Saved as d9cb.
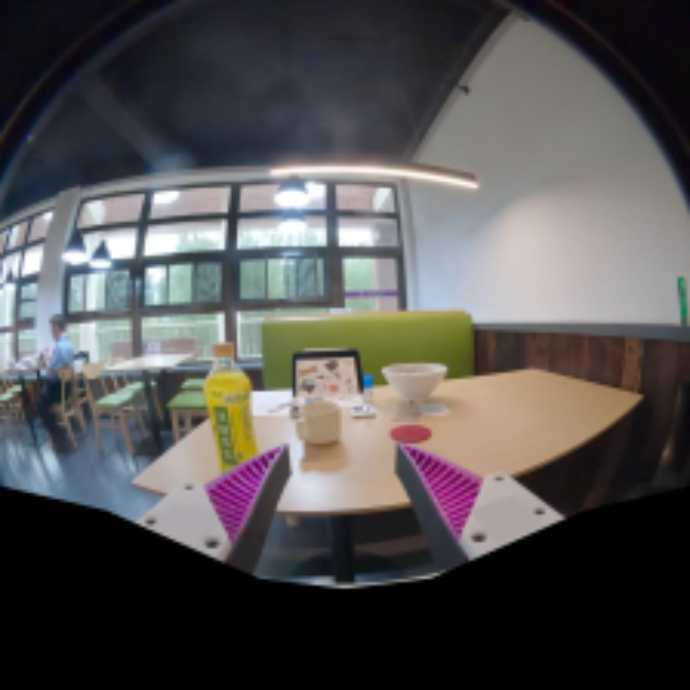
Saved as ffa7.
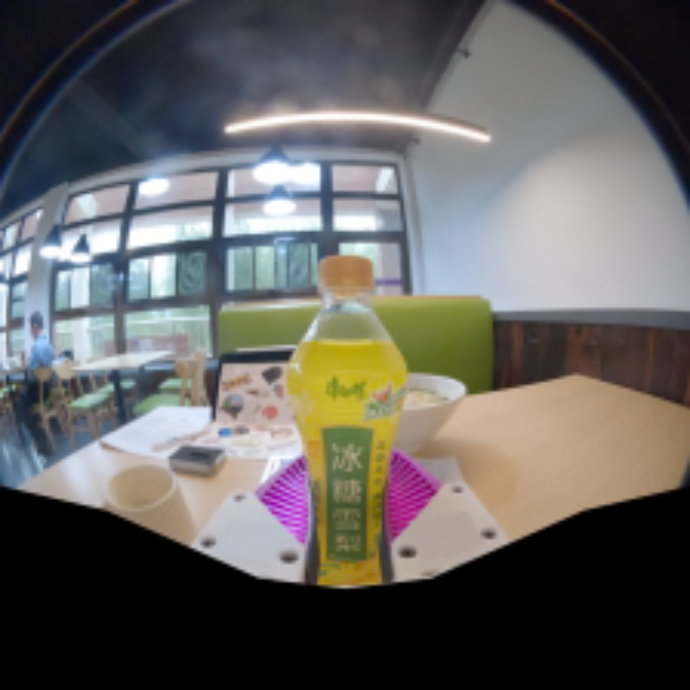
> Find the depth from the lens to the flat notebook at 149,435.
Close to 0.415 m.
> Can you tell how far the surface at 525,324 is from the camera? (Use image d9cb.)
Somewhere near 1.169 m.
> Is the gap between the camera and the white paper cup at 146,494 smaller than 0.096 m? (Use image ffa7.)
no
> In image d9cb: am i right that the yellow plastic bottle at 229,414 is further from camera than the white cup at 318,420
no
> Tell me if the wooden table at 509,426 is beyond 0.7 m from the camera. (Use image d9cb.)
no
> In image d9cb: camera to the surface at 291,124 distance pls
I'd say 2.067 m.
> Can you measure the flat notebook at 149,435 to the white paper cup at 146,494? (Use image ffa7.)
Just about 0.311 m.
